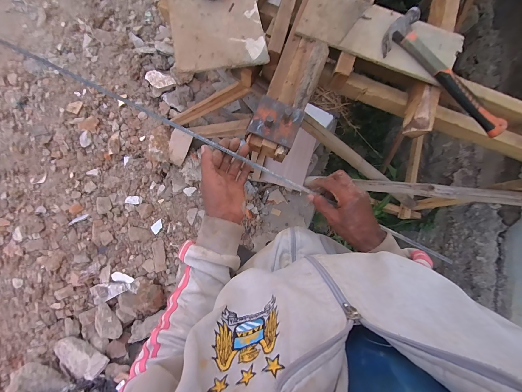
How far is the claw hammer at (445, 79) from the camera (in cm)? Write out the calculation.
Edge pixels: (398, 17), (490, 138)
Physical size across the line of sight ≈ 32.9 cm
Apparent size = sqrt((490 - 398)^2 + (138 - 17)^2) = 152 px
Focal length ≈ 230 px
Depth = focal length * physical size / apparent size = 230 * 32.9 / 152 = 49.8 cm
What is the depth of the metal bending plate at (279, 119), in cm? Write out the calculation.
Edge pixels: (254, 113), (298, 131)
Physical size across the line of sight ≈ 9.7 cm
Apparent size = sqrt((298 - 254)^2 + (131 - 113)^2) = 48 px
Depth = focal length * physical size / apparent size = 230 * 9.7 / 48 = 46.5 cm
